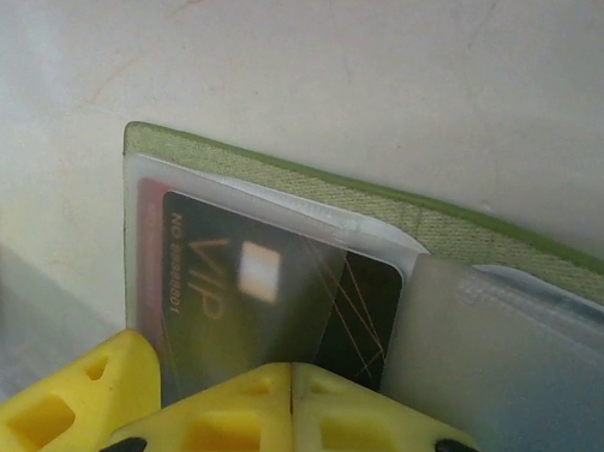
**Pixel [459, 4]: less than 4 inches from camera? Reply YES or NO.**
YES.

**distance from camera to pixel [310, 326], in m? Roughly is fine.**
Maybe 0.09 metres.

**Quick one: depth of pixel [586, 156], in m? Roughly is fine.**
Roughly 0.06 metres.

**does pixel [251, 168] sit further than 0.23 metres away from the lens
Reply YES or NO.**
NO.

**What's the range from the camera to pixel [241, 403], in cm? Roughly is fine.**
The depth is 7 centimetres.

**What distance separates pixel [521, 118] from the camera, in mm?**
Pixel [521, 118] sits about 67 millimetres away.

